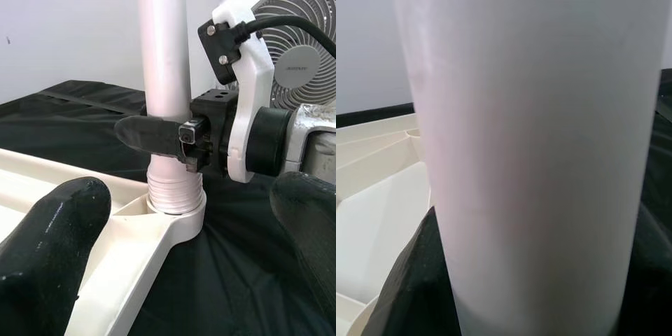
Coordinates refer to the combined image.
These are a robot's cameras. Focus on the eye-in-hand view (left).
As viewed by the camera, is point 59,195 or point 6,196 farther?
point 6,196

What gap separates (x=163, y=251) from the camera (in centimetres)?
24.1

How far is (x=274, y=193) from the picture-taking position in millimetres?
100

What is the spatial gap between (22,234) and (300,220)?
3.00 inches

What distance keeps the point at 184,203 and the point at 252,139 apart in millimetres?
104

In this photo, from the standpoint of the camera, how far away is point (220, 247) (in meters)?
0.262

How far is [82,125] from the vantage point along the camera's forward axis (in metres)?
0.522

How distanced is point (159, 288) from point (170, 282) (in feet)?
0.034

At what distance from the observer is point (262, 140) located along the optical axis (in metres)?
0.170

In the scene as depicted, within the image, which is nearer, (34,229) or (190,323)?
(34,229)

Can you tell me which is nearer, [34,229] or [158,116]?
[34,229]

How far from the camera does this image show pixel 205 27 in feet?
0.574

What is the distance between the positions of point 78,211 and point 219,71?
0.452 feet

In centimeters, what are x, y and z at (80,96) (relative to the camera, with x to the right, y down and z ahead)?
(-21.4, -17.5, 67.9)

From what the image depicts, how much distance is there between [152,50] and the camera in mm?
204

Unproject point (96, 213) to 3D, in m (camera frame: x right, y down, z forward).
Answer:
(-0.023, 0.014, 0.088)

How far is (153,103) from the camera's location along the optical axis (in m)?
0.216
